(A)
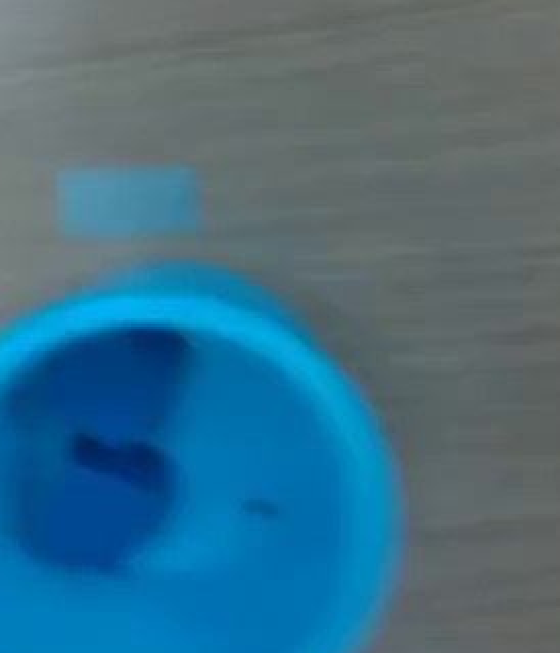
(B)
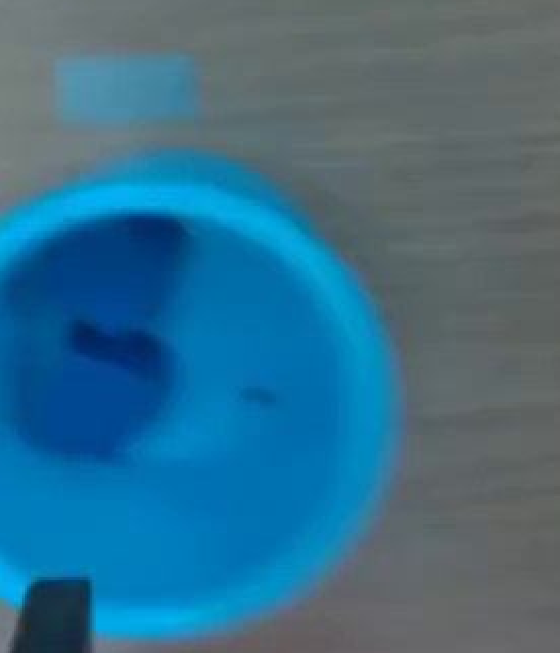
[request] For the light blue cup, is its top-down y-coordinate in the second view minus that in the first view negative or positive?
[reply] negative
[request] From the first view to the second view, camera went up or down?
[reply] down
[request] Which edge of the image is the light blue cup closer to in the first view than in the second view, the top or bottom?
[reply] bottom
